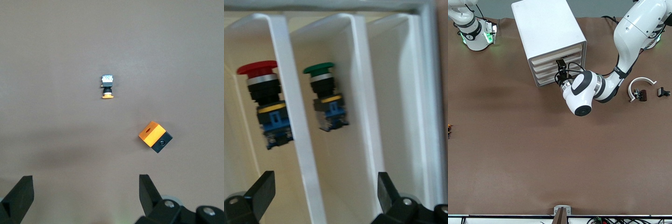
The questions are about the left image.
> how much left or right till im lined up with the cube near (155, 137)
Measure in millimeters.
right: 194 mm
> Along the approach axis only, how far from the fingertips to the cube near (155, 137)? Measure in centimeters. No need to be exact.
40 cm
